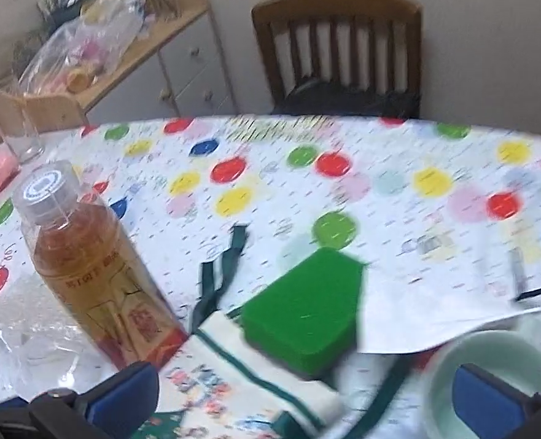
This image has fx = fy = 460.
(1) The surface at (66, 204) or the surface at (449, 266): which one is farther away from the camera? Use a full sentence.
Solution: In terms of distance to the camera, between the surface at (66, 204) and the surface at (449, 266) the larger belongs to the surface at (449, 266).
(2) The surface at (299, 299) or the surface at (258, 247): which one is farther away from the camera? Use a full sentence.
Solution: In terms of distance to the camera, between the surface at (299, 299) and the surface at (258, 247) the larger belongs to the surface at (258, 247).
(3) The surface at (53, 177) or the surface at (43, 342): which one is farther away from the camera? Use a full sentence.
Solution: In terms of distance to the camera, between the surface at (53, 177) and the surface at (43, 342) the larger belongs to the surface at (43, 342).
(4) Say the depth of the surface at (372, 416). Use a full sentence.
Solution: The surface at (372, 416) appears at a camera distance of 0.277 metres.
(5) Say how far the surface at (43, 342) is from the surface at (372, 416). Use a full sentence.
Solution: The direct distance between the surface at (43, 342) and the surface at (372, 416) works out to 0.291 metres.
